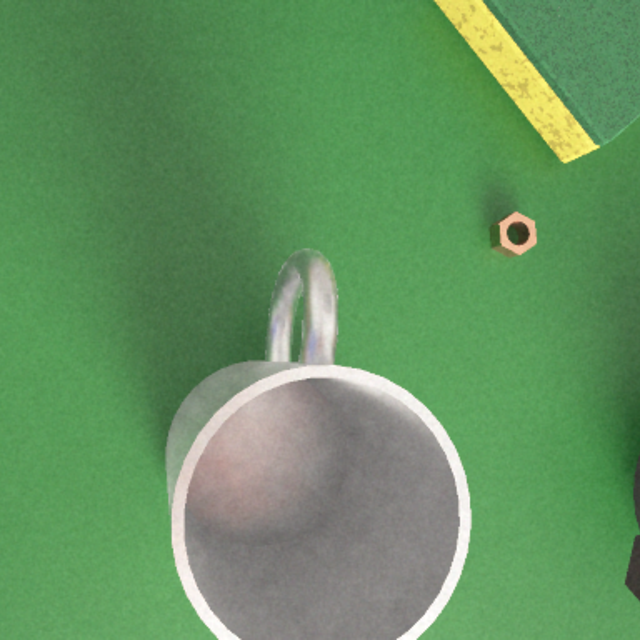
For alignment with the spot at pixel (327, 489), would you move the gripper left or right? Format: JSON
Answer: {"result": "right"}
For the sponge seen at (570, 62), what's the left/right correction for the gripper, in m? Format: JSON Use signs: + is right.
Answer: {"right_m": 0.123}
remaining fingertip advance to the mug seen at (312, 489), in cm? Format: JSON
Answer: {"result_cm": 14.0}
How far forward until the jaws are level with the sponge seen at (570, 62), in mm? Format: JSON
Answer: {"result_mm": 184}
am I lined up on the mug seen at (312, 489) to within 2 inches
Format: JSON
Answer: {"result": false}
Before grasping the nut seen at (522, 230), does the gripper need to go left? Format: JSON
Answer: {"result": false}
